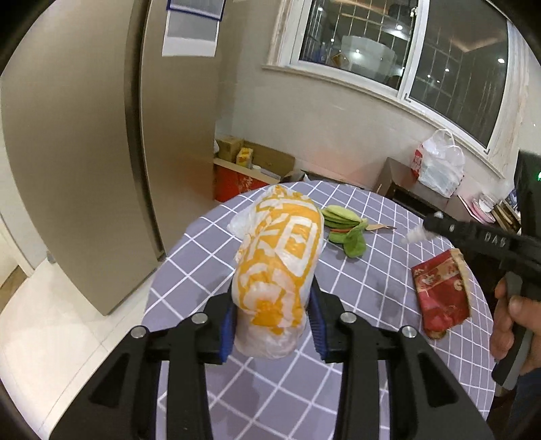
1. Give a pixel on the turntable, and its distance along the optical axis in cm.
not visible
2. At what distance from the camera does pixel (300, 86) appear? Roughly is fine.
99 centimetres
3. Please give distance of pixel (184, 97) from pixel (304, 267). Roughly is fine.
85 centimetres
